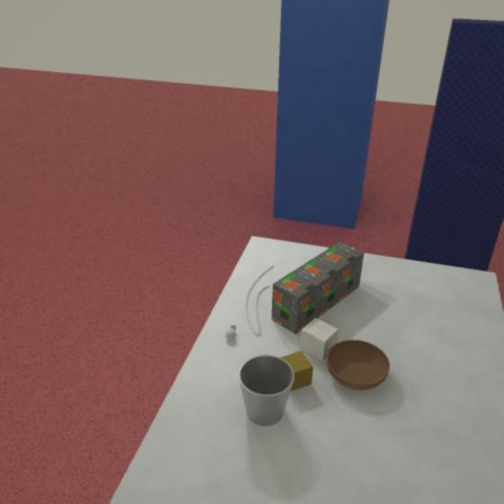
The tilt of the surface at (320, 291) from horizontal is 90°.
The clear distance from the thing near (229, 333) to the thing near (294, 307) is 81 millimeters.
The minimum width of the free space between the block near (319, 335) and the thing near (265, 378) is 122 millimeters.
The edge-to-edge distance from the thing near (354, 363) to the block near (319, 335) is 9 millimeters.
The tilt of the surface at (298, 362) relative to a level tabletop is 0°.
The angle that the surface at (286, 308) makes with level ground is 90°.
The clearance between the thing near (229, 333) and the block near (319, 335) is 128 millimeters.
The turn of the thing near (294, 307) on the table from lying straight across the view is 46°.
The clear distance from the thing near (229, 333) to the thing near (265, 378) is 145 millimeters.
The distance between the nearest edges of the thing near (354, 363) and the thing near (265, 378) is 95 millimeters.
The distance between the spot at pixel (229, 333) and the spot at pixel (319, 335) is 176 millimeters.
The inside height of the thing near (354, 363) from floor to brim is 30 millimeters.
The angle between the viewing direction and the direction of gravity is 57°.
